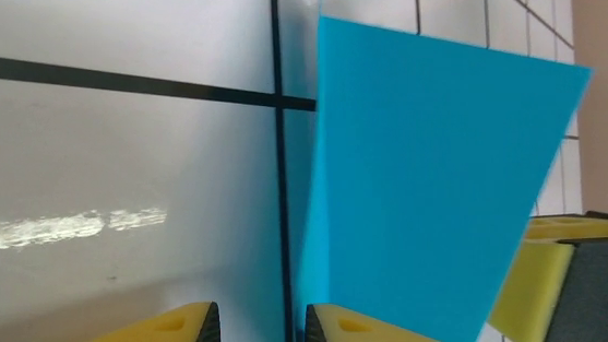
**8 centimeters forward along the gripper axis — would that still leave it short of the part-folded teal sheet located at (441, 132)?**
Nope

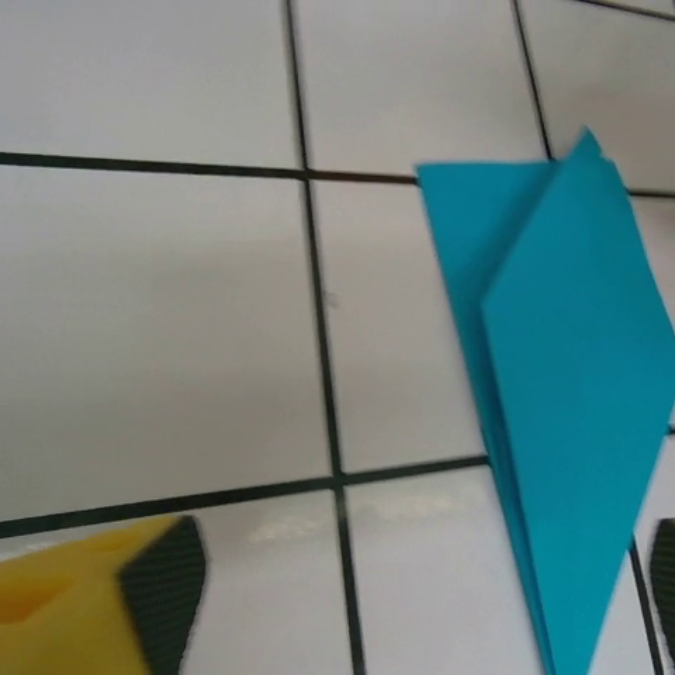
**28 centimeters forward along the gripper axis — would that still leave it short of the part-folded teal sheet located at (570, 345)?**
Nope

